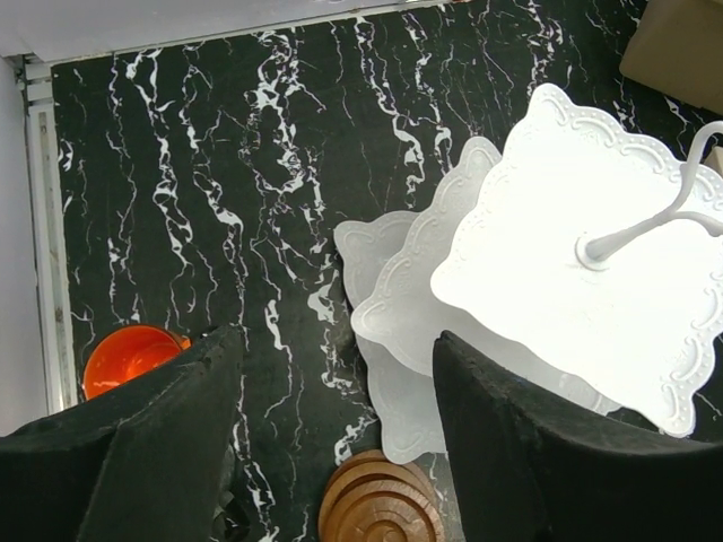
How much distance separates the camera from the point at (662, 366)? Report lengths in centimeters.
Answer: 25.3 cm
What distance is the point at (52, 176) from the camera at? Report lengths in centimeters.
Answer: 53.5 cm
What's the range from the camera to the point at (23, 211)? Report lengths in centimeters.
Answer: 54.2 cm
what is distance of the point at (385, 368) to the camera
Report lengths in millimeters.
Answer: 483 mm
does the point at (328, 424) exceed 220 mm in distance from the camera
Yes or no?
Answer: Yes
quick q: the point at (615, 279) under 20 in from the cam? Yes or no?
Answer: Yes
